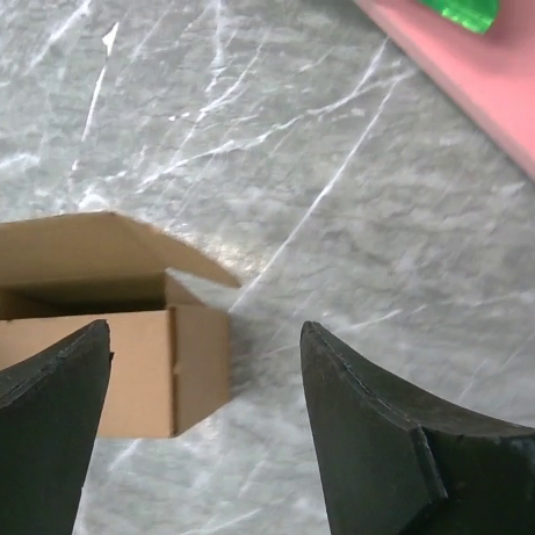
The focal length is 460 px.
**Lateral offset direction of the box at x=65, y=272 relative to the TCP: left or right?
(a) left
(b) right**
(a) left

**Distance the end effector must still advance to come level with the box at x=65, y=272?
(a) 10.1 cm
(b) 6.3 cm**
(b) 6.3 cm

